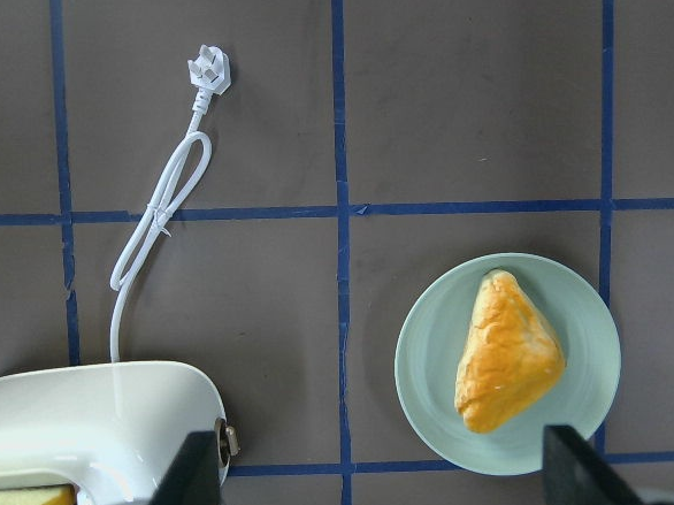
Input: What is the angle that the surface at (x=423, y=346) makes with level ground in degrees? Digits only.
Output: 15
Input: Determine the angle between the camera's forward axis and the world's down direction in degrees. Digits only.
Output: 6
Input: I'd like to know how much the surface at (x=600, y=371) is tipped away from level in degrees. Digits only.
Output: 20
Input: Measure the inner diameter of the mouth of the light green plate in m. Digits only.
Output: 0.186
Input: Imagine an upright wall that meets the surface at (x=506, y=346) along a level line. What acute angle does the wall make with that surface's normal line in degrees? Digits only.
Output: 13
